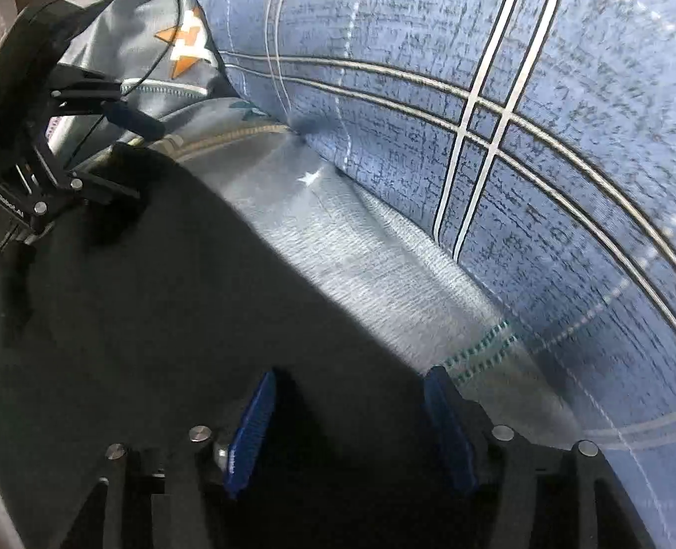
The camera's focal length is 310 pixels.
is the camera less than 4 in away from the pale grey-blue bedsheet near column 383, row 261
Nope
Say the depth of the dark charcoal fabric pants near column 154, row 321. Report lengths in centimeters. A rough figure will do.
14 cm
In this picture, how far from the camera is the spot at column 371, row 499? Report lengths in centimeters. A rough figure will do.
10 cm
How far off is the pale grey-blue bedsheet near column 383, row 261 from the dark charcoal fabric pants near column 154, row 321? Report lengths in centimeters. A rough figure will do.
12 cm
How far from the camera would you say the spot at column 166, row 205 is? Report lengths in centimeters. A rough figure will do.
18 cm
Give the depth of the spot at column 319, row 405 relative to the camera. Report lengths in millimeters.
121 mm
